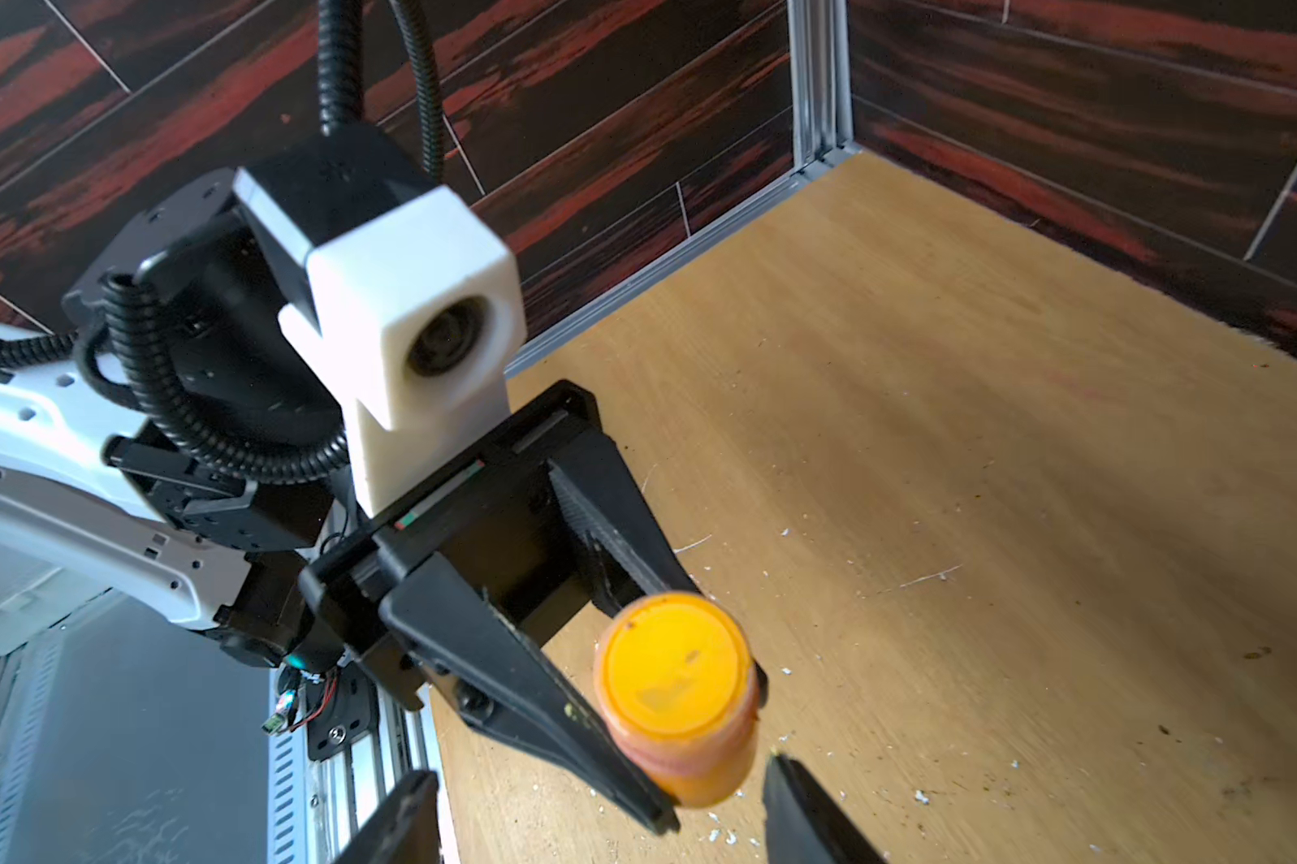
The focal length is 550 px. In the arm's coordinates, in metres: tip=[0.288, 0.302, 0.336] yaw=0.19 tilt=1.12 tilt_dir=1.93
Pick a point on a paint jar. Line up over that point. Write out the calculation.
Paint jar: at (684, 758)
Where the gripper would land: (647, 821)
Offset right in the image: about 0.014 m
Offset up in the image: about 0.008 m
Image right, in the arm's axes = (cos(yaw), sin(yaw)) = (cos(0.19), sin(0.19)) = (0.982, 0.189)
Image up, in the arm's axes = (-sin(yaw), cos(yaw)) = (-0.189, 0.982)
Move = offset right * image right + offset up * image up = 0.014 * (0.982, 0.189) + 0.008 * (-0.189, 0.982) = (0.012, 0.011) m
New position = tip + move = (0.288, 0.302) + (0.012, 0.011) = (0.300, 0.313) m
Length of the move = sqrt(0.012^2 + 0.011^2) = 0.016 m
Lined up before moving (within 0.02 m)? 0.016 < 0.02, so yes
